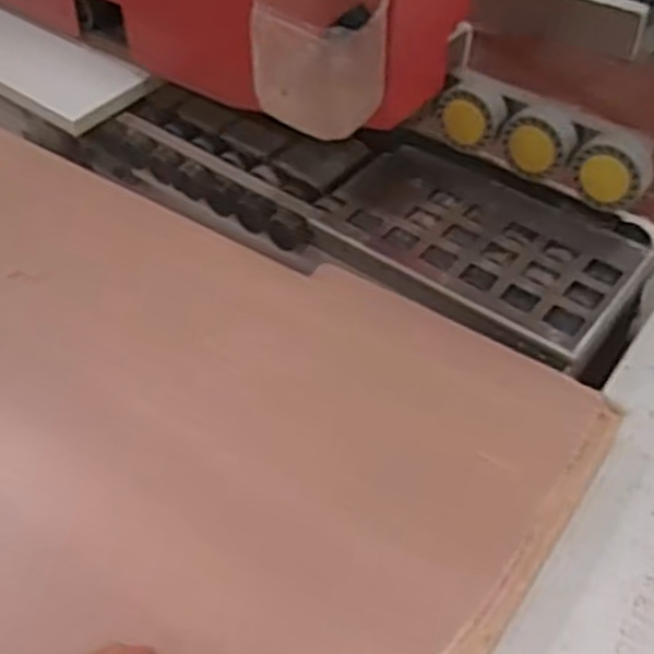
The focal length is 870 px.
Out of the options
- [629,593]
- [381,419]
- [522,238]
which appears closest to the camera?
[629,593]

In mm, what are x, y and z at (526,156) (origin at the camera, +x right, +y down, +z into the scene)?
(162, -139, 716)

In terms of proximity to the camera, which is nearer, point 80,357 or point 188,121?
point 80,357

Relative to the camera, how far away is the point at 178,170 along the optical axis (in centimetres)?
79.7

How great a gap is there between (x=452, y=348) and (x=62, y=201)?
361 millimetres

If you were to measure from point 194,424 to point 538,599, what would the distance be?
28.4cm

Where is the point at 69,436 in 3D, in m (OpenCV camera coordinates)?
(-0.202, 0.086, 0.678)

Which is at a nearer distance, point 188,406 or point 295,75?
point 295,75

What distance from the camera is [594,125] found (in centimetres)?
69.0

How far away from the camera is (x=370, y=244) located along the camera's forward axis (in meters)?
0.736

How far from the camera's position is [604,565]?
58.8 cm

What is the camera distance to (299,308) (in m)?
0.710

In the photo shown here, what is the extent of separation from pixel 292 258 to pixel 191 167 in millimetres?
137

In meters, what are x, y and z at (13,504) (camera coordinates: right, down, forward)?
(-0.236, 0.134, 0.650)

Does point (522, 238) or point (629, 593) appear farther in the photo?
point (522, 238)

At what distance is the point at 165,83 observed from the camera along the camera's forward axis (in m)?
0.854

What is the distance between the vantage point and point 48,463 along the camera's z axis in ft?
2.185

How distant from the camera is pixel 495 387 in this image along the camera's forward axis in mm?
649

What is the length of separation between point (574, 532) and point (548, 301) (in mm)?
178

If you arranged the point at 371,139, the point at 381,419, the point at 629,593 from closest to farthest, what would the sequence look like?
the point at 629,593 < the point at 381,419 < the point at 371,139

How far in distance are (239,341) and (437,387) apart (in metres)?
0.164

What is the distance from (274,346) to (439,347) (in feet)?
0.429

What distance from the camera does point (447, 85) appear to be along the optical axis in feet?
2.433
